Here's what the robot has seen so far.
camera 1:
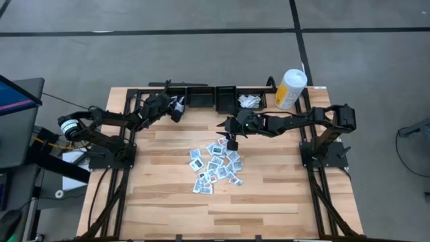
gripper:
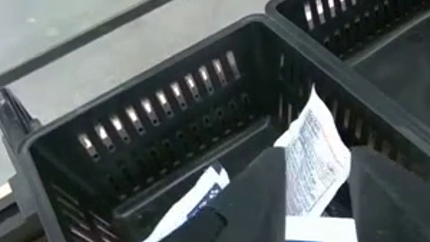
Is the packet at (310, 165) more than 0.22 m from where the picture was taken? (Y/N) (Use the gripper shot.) N.
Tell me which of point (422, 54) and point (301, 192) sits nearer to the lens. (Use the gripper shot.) point (301, 192)
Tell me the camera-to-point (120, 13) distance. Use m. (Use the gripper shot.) 1.701
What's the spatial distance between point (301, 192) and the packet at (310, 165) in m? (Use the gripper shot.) 0.010
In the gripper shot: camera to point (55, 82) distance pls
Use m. 1.533
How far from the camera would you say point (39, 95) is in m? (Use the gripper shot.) 1.508
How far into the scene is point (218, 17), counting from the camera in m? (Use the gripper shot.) 1.569
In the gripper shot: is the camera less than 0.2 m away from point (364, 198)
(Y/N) Y.
